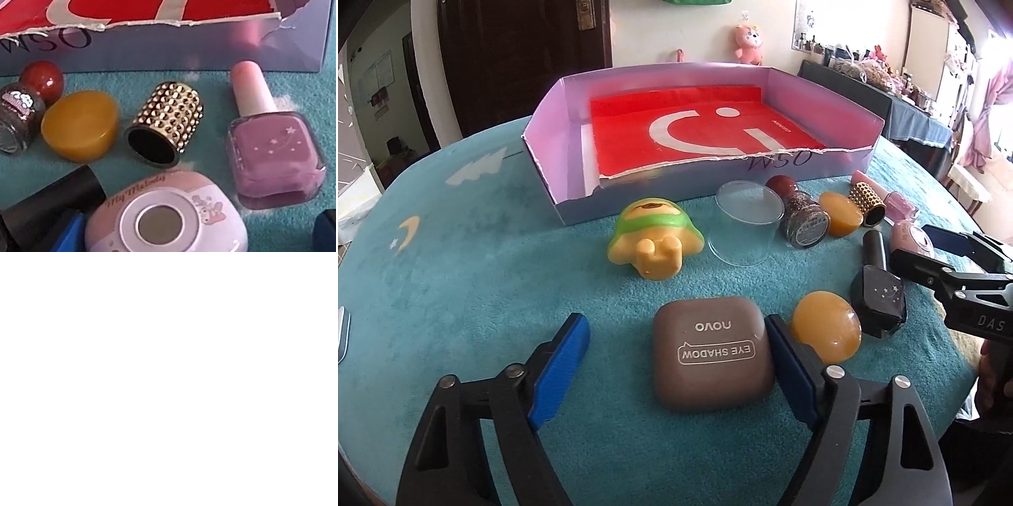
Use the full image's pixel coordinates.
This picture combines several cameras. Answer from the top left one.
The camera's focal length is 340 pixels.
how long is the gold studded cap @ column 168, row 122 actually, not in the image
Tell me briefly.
37 mm.

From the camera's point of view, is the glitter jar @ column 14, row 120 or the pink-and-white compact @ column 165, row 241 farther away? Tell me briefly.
Probably the glitter jar.

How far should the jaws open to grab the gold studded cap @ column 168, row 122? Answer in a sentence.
I'd estimate 23 mm.

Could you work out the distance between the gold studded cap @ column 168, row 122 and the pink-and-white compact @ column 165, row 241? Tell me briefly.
Estimated: 51 mm.

